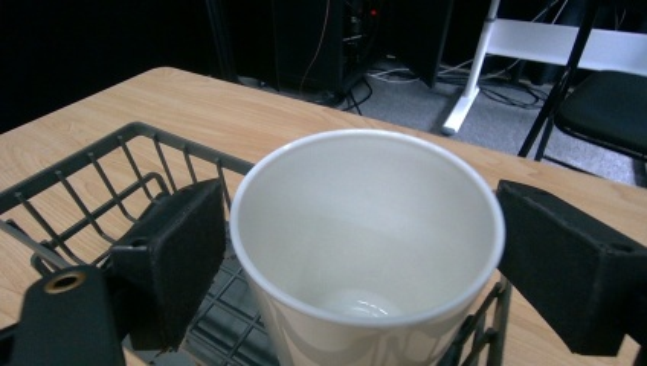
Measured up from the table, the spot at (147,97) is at 0.0 cm.
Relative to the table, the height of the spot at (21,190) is 10.0 cm.
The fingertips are 13.5 cm off the table.
